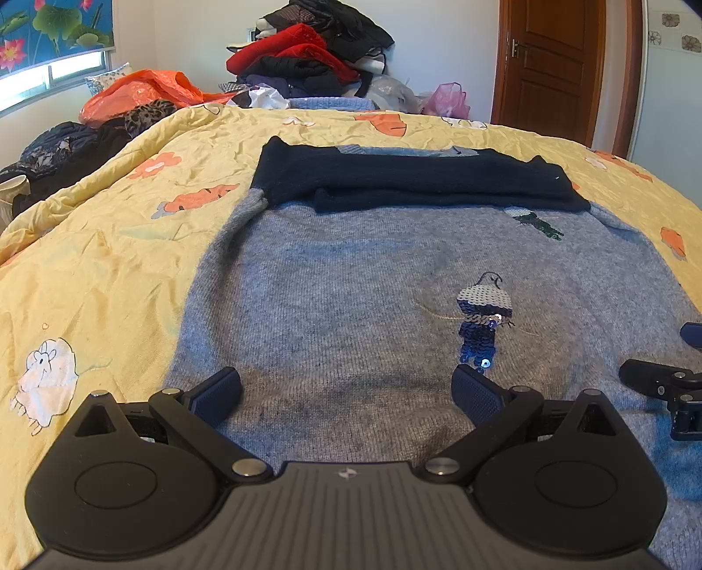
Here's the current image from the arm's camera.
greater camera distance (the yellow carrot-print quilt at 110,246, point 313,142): Point 313,142
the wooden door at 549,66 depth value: 157cm
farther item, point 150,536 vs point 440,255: Point 440,255
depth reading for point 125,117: 55cm
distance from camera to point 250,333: 17cm
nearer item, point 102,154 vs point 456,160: Point 456,160
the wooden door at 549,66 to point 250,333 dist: 262cm
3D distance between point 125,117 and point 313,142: 50cm
